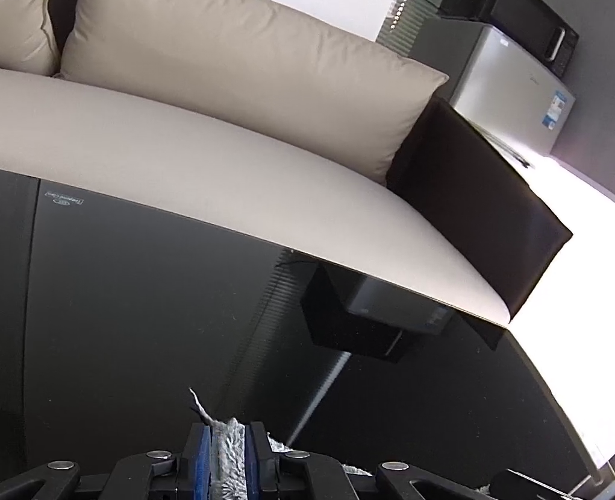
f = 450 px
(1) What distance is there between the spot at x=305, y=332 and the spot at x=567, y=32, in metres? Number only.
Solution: 1.711
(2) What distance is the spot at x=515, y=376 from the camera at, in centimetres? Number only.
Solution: 44.4
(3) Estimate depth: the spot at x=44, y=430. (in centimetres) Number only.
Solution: 16.9
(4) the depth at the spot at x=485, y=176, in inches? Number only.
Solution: 39.7
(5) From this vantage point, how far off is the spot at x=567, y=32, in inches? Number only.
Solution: 53.8
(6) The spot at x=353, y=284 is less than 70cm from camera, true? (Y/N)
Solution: Y
